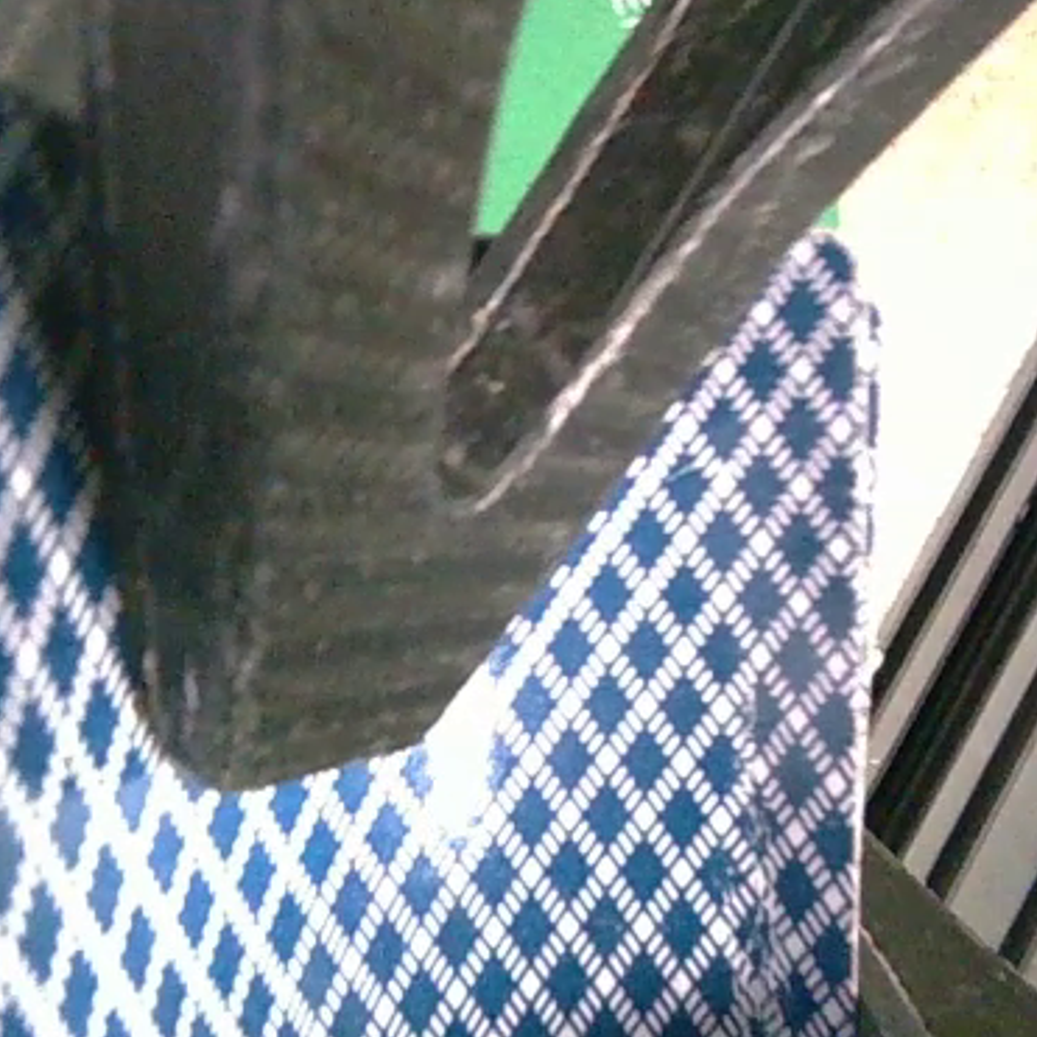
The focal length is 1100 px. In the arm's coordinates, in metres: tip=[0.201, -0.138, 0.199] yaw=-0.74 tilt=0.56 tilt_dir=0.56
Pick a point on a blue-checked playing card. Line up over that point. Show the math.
Blue-checked playing card: at (593, 890)
Where the gripper would land: (541, 830)
Offset right in the image ≈ -0.003 m
Offset up in the image ≈ 0.005 m (as if seen from straight overhead; perspective puts the point's pixel below the landing spot)
Image right, in the arm's axes = (cos(yaw), sin(yaw)) = (cos(-0.74), sin(-0.74)) = (0.738, -0.674)
Image up, in the arm's axes = (-sin(yaw), cos(yaw)) = (0.674, 0.738)
Move = offset right × image right + offset up × image up = -0.003 × (0.738, -0.674) + 0.005 × (0.674, 0.738) = (0.001, 0.006) m
New position = tip + move = (0.201, -0.138) + (0.001, 0.006) = (0.202, -0.132) m
Distance to move = √(0.001² + 0.006²) = 0.006 m
Lined up already (within 0.02 m)? 0.006 < 0.02, so yes
